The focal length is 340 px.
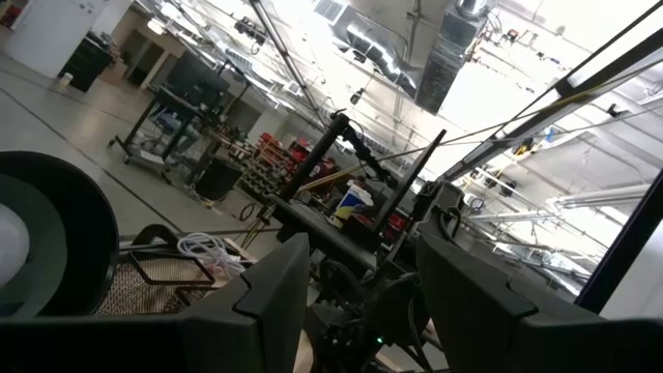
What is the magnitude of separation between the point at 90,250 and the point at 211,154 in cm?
416.4

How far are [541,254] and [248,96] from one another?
4556mm

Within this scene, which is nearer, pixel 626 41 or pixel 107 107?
pixel 626 41

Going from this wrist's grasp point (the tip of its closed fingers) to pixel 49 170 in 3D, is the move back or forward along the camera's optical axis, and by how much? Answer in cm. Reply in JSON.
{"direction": "forward", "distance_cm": 10.3}

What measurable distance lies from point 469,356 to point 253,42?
5.156 meters

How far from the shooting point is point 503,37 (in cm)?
280.7

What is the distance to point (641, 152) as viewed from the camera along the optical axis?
3.023 meters

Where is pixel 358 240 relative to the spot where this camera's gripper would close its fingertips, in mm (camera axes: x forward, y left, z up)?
(1326, -94, -198)

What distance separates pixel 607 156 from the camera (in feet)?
10.910

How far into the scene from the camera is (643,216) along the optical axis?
655mm

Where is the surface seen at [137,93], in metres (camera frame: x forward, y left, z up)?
(4.659, 2.764, 1.349)

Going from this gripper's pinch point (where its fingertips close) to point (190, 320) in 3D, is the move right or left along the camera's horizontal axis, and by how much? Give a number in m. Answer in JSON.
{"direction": "left", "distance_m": 0.025}

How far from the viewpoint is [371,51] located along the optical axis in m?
3.709

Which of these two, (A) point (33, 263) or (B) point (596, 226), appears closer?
(A) point (33, 263)

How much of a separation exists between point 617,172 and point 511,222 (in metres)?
1.422

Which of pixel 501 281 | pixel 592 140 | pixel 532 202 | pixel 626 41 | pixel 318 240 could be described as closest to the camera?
pixel 501 281

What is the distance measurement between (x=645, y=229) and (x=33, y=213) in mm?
919

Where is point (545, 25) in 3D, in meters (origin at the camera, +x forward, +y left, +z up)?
(2.486, -1.581, 1.235)

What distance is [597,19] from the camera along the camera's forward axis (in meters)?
2.208

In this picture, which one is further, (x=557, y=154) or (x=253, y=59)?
(x=253, y=59)

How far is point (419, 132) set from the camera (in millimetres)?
4673

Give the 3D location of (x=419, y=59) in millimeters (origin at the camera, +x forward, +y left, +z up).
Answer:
(3723, -942, 1453)

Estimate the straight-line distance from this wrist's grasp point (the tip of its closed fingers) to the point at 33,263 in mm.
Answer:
276

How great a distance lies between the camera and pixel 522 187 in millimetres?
4376

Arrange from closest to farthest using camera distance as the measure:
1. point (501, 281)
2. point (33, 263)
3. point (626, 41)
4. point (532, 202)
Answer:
point (501, 281) → point (33, 263) → point (626, 41) → point (532, 202)

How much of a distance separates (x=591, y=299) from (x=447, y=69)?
9.805ft

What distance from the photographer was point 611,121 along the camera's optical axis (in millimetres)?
2847
